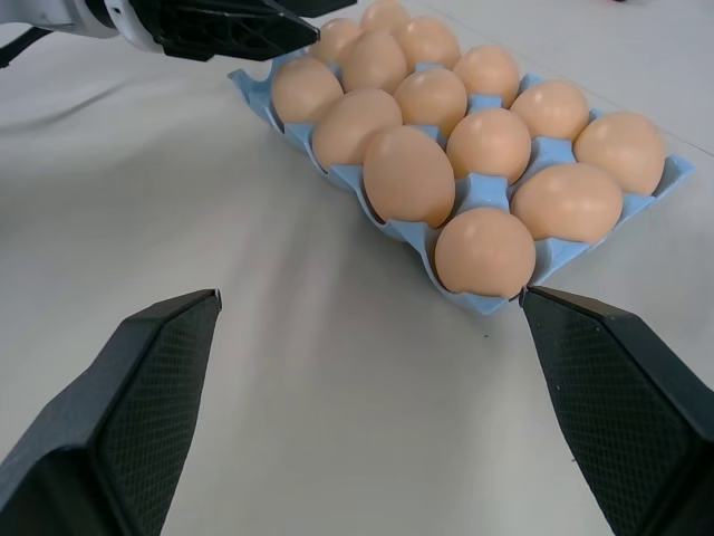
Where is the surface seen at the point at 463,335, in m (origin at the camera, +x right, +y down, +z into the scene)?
(0.050, 0.030, 0.196)

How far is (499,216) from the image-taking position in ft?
0.58

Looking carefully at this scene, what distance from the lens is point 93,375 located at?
6.3cm

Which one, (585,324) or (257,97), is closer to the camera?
(585,324)

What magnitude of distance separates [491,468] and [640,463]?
0.338ft

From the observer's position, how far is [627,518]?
0.07 m

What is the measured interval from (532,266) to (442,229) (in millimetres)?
42

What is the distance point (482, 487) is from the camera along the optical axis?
152 mm

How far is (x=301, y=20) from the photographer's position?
21.8 centimetres

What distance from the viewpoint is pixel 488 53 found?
0.26 meters

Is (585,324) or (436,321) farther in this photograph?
(436,321)

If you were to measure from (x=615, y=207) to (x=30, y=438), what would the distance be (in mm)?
203

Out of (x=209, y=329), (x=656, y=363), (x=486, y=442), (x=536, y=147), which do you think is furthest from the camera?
(x=536, y=147)

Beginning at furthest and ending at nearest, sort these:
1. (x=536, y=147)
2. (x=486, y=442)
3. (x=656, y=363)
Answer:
(x=536, y=147)
(x=486, y=442)
(x=656, y=363)

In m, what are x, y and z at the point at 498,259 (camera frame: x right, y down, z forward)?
(0.056, -0.003, 0.168)

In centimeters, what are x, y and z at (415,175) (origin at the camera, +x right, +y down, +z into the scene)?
(2.8, -4.0, 19.4)

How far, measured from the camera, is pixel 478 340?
19.4cm

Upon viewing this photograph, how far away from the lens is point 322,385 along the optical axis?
0.598ft

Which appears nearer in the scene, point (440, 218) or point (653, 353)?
point (653, 353)

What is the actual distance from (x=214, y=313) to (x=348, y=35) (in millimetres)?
254

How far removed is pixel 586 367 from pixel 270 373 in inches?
5.40

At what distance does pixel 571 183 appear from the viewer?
0.19 m

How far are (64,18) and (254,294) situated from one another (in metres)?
0.19
